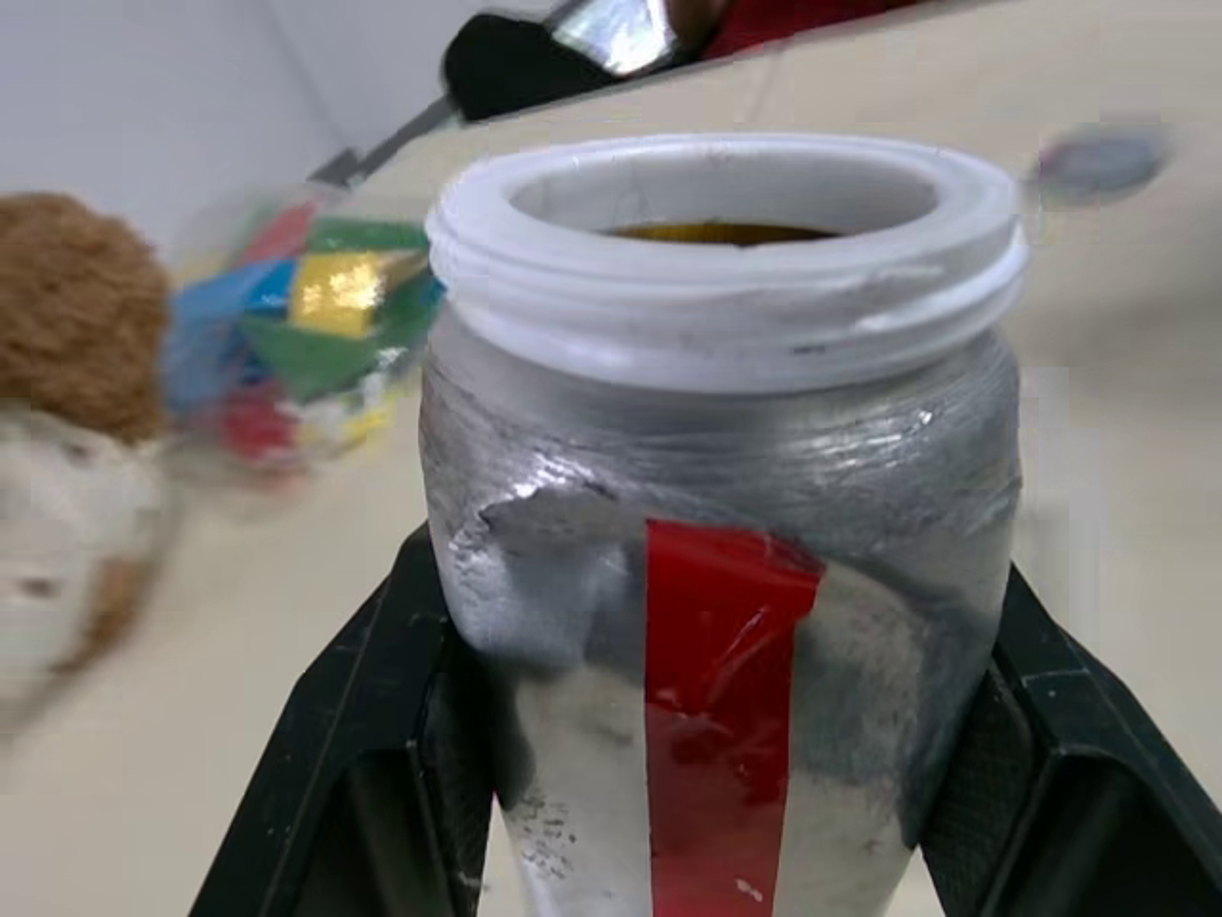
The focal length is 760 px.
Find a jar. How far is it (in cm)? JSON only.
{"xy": [722, 467], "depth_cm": 5.2}
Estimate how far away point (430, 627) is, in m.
0.065
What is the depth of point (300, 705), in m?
0.060
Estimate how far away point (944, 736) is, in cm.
6.3
